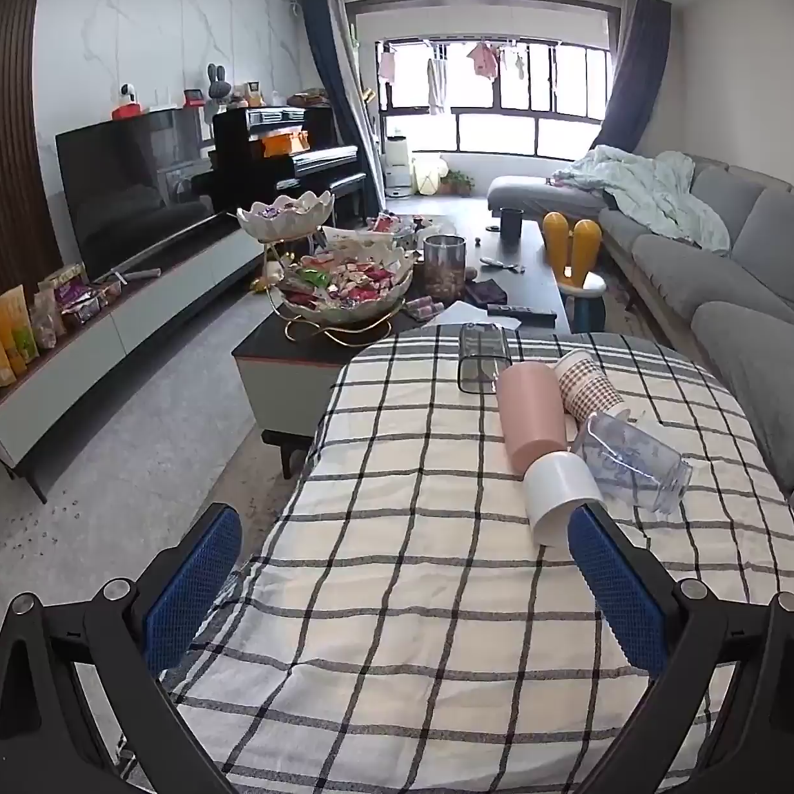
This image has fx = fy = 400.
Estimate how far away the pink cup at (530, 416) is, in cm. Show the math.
Physical size ≈ 6.5 cm
Endpoints: (501, 422), (563, 411)
Apparent size = √((563 − 501)² + (422 − 411)²) = 63 px
Distance from the camera = focal length × physical size / apparent size = 400 × 6.5 / 63 = 41.3 cm
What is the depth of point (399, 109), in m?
3.724
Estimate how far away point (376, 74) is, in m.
3.217
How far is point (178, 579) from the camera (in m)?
0.067
